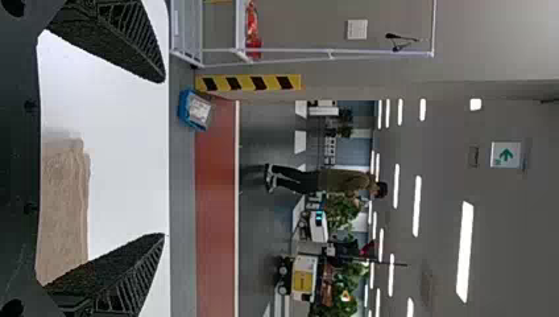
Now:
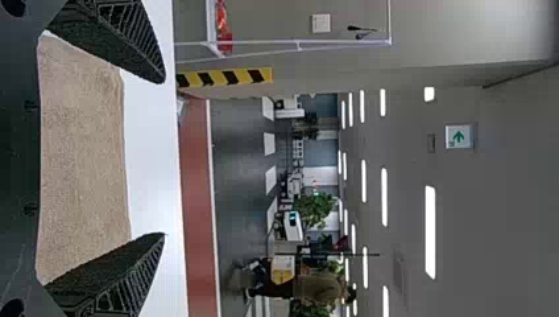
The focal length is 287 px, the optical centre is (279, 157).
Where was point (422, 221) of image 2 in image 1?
[456, 238]
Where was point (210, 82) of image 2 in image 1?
[237, 87]
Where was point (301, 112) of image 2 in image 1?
[335, 111]
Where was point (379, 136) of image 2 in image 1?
[416, 141]
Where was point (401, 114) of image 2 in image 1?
[442, 120]
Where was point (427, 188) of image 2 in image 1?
[465, 204]
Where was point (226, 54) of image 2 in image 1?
[254, 60]
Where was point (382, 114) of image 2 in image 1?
[422, 118]
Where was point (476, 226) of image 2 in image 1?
[518, 255]
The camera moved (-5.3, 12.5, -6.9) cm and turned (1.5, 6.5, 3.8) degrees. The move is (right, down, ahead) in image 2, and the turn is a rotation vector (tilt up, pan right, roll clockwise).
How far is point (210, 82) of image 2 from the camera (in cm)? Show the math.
Match in image 1: (237, 87)
Lens distortion: small
Without the rotation = (237, 87) rotated by (-1.5, -6.5, -3.8) degrees = (199, 97)
Disparity in y = 97 - 82 = 15 px
Pixels from centre = 97 - 157 = -60 px
Depth = (focal length · move down - pixels from centre · move ahead) / disparity = (287 · 12.5 - (-60) · (-6.9)) / 15 = (3587.5 - 414) / 15 = 3173.5 / 15 = 211.6 cm
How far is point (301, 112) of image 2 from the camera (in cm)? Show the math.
Match in image 1: (335, 111)
Lens distortion: small
Without the rotation = (335, 111) rotated by (-1.5, -6.5, -3.8) degrees = (299, 117)
Disparity in y = 117 - 112 = 5 px, too small to triangulate
Estimated depth ≈ 915.5 cm
